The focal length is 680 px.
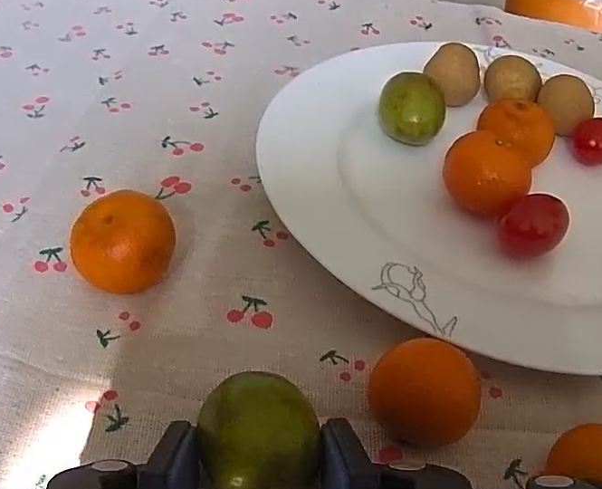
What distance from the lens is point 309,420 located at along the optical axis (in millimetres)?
143

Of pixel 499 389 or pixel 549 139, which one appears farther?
pixel 549 139

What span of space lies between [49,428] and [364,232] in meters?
0.116

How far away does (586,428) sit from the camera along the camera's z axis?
0.508 ft

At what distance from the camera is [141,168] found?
0.255 meters

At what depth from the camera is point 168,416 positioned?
175 mm

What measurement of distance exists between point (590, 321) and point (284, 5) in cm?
26.0

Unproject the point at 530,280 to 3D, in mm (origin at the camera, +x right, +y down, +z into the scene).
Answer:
(77, 11, 218)

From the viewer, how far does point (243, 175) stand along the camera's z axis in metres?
0.254

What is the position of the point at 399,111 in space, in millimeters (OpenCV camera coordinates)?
(39, -52, 260)

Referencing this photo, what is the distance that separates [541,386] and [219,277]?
0.346 feet

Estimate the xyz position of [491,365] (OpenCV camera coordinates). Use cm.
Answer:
(5.7, 3.5, 19.3)

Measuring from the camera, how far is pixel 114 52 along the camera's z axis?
325 millimetres

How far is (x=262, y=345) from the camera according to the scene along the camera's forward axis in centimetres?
19.6

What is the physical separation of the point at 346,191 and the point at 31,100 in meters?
0.154

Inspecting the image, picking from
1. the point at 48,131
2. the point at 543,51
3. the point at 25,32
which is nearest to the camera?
the point at 48,131

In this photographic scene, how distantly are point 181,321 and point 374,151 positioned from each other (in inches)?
4.28

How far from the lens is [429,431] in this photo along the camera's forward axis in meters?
0.163

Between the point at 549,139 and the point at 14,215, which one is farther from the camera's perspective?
the point at 549,139

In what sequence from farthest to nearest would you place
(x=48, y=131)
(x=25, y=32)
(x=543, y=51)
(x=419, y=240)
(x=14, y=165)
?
(x=543, y=51) → (x=25, y=32) → (x=48, y=131) → (x=14, y=165) → (x=419, y=240)

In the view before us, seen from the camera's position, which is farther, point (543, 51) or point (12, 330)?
point (543, 51)

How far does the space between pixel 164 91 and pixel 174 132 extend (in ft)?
0.109

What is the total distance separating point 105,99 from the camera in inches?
11.32
